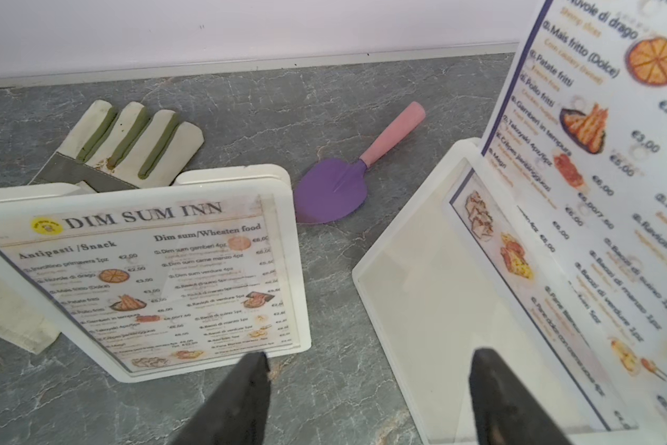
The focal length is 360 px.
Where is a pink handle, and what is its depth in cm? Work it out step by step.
Location: (408, 119)
Edges: (365, 163), (421, 106)
Apparent span = sqrt((421 - 365)^2 + (163 - 106)^2) = 80 px
Physical span ≈ 10.1 cm
Distance = focal length * physical span / apparent span = 360 * 10.1 / 80 = 45.5 cm
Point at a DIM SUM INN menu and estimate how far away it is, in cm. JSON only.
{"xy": [166, 279], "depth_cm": 23.1}
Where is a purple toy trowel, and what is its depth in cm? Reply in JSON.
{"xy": [331, 191], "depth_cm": 42.6}
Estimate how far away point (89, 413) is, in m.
0.307
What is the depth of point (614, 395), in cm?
17.2
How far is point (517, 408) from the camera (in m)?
0.072
